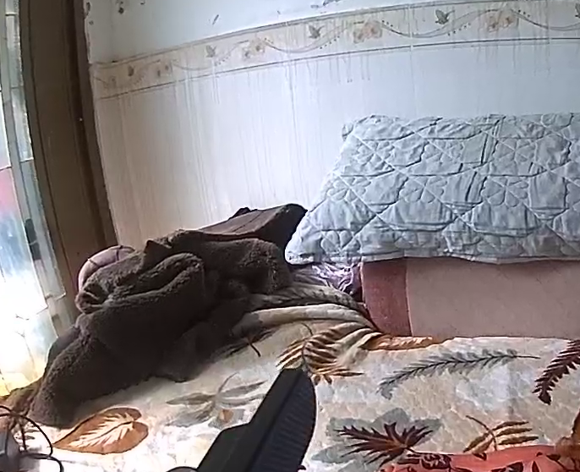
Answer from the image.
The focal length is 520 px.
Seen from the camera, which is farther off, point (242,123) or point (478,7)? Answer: point (242,123)
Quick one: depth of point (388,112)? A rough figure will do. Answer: about 45 inches
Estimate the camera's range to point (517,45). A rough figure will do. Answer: about 38 inches
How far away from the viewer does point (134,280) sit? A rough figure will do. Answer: about 37 inches
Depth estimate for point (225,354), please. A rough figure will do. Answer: about 35 inches
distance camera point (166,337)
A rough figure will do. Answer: about 34 inches
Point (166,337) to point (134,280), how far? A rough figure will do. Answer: about 5 inches
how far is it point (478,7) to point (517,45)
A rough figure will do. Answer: about 5 inches
